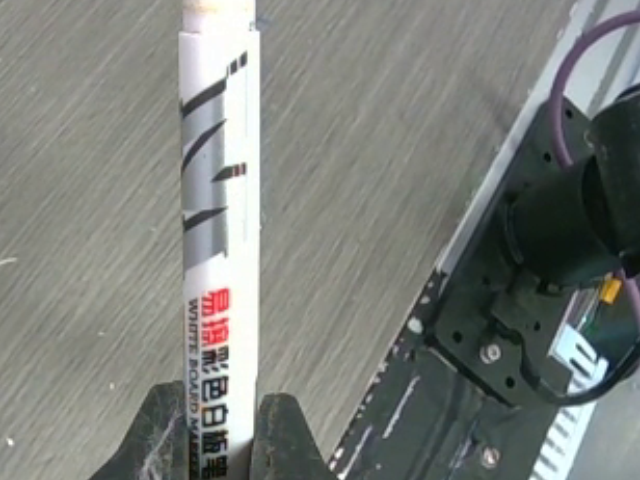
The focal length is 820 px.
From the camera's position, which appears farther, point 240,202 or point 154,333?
point 154,333

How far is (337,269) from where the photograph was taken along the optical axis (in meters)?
0.42

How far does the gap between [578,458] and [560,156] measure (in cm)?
18.0

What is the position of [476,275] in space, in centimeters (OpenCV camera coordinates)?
(8.5, 2.0, 45.8)

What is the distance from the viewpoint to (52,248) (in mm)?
349

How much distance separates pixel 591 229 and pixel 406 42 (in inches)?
6.14

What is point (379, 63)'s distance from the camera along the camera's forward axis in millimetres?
480

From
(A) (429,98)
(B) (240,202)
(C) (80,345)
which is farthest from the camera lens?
(A) (429,98)

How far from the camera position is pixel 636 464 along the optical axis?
488 millimetres

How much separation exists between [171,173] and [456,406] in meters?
0.19

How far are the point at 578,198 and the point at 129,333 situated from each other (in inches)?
9.22

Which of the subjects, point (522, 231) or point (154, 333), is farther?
point (522, 231)

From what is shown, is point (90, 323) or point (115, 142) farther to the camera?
point (115, 142)

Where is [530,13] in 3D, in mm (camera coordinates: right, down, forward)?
(135, -146, 561)

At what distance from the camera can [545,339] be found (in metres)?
0.47

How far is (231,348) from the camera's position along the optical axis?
11.0cm

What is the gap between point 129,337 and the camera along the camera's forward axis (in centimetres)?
35.5

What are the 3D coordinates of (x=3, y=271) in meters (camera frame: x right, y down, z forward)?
(-0.135, 0.013, 0.335)

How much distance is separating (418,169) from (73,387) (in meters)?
0.23

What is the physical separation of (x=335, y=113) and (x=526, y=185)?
0.402ft

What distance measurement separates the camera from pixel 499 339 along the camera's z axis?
1.493 feet

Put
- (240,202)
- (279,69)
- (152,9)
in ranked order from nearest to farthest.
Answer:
(240,202) → (152,9) → (279,69)

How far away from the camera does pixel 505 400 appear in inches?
17.58
